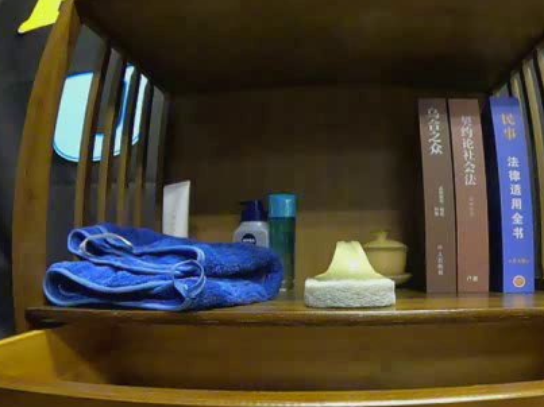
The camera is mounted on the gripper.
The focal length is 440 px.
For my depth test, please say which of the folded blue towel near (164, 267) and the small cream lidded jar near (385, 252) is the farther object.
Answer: the small cream lidded jar
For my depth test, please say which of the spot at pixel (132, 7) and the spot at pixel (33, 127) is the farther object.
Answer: the spot at pixel (132, 7)
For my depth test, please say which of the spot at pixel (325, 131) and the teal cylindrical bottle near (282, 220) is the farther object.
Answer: the spot at pixel (325, 131)
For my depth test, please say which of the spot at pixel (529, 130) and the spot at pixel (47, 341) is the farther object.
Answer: the spot at pixel (529, 130)
